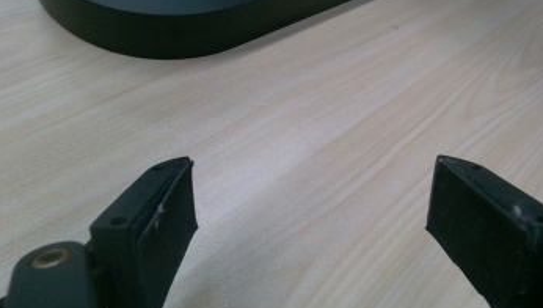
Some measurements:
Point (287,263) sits 0.14 m from the camera.
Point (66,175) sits 0.15 m from the camera.
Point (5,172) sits 0.15 m from the camera.
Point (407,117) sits 0.20 m from the camera.
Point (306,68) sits 0.20 m from the camera.
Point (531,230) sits 0.06 m from the camera.
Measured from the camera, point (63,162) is 0.15 m away.
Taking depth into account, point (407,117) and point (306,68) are 0.07 m apart.
